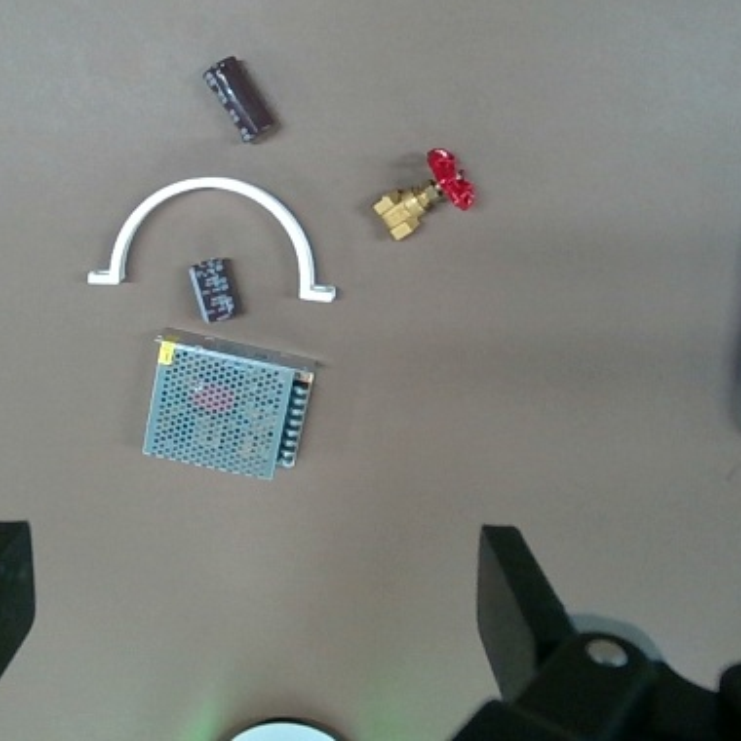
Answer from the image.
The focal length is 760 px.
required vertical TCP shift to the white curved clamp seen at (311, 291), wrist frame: 0.016 m up.
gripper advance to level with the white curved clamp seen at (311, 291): 0.440 m.
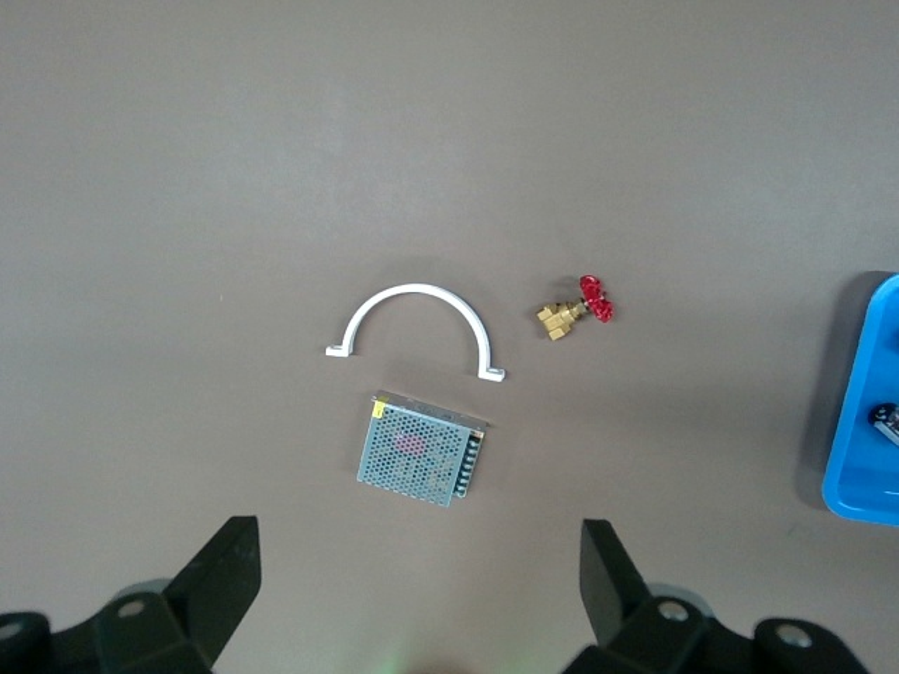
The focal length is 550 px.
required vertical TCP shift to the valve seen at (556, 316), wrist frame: 0.054 m up.
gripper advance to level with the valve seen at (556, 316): 0.414 m.
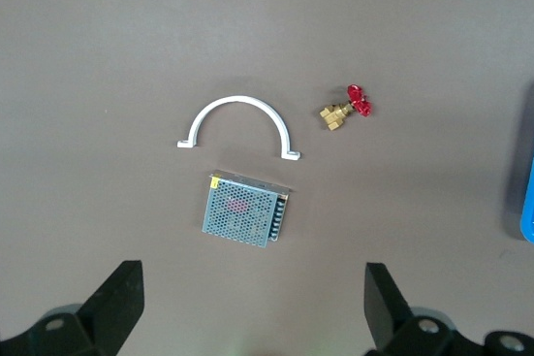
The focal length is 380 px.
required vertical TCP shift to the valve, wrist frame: 0.069 m up.
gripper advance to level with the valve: 0.419 m.
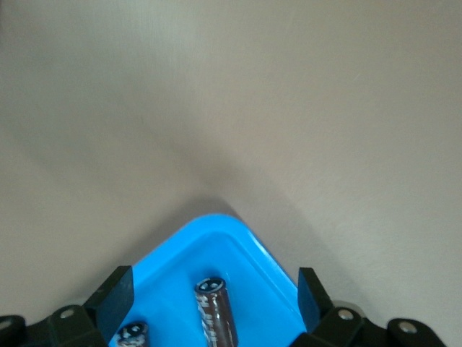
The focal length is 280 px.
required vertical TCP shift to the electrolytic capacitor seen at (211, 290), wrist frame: 0.046 m down.
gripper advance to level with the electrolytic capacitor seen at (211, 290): 0.078 m.
